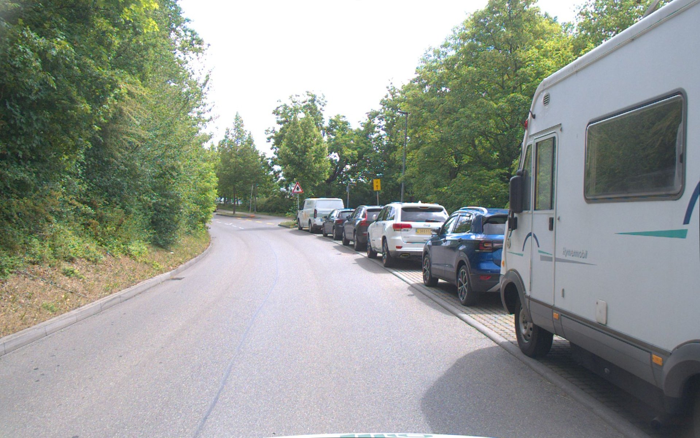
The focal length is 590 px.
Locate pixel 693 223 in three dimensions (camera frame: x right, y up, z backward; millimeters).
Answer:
(1947, -42, -3386)

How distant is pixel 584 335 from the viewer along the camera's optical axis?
471cm

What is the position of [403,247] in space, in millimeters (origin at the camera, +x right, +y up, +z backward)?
(1267, -801, -15500)

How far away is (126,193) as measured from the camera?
14.7m

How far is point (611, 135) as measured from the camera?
574 cm

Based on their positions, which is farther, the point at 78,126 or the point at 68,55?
the point at 78,126

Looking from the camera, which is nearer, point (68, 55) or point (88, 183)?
point (68, 55)

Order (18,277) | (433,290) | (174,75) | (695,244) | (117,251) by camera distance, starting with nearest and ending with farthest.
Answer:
(695,244)
(18,277)
(433,290)
(117,251)
(174,75)

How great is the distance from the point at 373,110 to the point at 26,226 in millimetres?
52822

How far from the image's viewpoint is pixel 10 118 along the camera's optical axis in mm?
8805

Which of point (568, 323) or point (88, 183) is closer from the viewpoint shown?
point (568, 323)

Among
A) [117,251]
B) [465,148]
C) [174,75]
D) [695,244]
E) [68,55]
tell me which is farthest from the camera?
[465,148]

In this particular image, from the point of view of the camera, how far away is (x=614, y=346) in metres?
4.20

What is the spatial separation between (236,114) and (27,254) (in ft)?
168

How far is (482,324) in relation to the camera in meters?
8.02

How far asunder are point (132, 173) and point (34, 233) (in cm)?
509

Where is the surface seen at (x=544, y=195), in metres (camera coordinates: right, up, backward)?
(1.86, 0.18, -5.80)

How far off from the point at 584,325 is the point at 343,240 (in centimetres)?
2050

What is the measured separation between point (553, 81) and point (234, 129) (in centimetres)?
5588

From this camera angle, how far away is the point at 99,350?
6.88 metres

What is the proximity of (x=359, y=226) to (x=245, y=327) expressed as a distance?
552 inches

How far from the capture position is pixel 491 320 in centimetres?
829

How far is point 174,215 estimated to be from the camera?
17.8m
